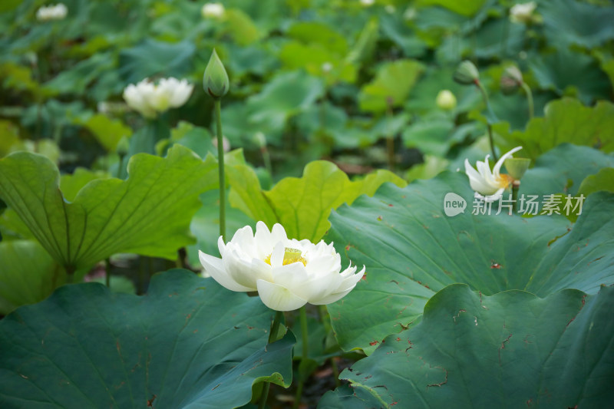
What's the depth of the large lotus leaf at (301,197) in this frame, in centimetres?
Answer: Roughly 131.8 cm
how far between the large lotus leaf at (301,197) and the lotus stem at (220,167)
In centimetres, please.
Answer: Roughly 20.2 cm
Camera distance of the blooming lotus flower at (280,268), in centimetres?
Answer: Roughly 90.5 cm
Tell me the distance from the camera to the lotus stem at (220,167). In centimetres, please.
Answer: Roughly 116.0 cm
distance from camera to the spot at pixel (170,321), in centimetres?
Answer: Roughly 108.0 cm
Distance from camera: which is greater, the spot at pixel (546,235) or the spot at pixel (613,318)?
Answer: The spot at pixel (546,235)
